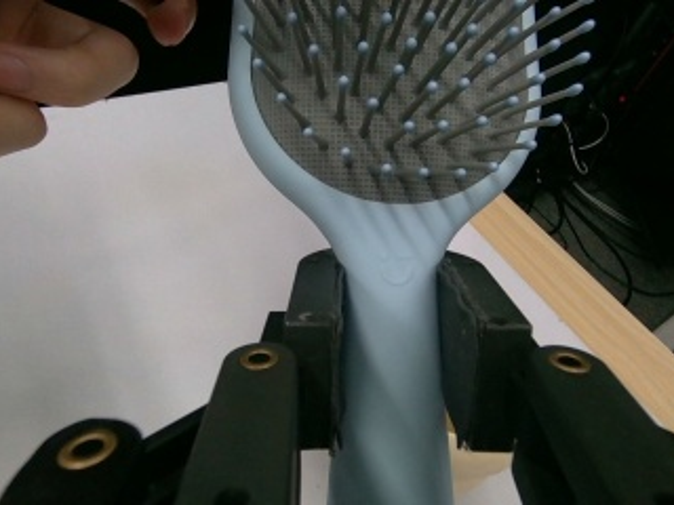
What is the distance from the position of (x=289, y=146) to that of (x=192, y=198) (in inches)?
12.53

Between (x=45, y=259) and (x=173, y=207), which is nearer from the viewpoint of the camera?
(x=45, y=259)

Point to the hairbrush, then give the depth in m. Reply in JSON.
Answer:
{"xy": [390, 158], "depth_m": 0.092}

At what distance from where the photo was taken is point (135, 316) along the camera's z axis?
1.023ft

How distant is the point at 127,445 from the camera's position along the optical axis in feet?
0.190

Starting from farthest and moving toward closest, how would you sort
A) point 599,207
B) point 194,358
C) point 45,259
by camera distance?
1. point 599,207
2. point 45,259
3. point 194,358

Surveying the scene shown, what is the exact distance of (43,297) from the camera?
0.307 m

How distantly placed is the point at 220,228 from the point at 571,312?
0.322m

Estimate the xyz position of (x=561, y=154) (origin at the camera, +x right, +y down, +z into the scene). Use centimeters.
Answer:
(73.4, -32.0, 148.4)

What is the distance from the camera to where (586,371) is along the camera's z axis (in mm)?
67

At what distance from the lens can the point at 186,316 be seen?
32.0 centimetres

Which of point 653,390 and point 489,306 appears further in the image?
point 653,390

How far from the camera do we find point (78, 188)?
372 mm

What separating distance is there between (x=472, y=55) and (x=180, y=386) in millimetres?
265

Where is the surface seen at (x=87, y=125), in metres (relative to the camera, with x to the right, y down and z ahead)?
(-0.228, -0.117, 0.418)

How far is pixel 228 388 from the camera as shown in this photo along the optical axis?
2.52 inches

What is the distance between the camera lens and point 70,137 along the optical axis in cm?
40.5

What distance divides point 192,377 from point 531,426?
0.858ft
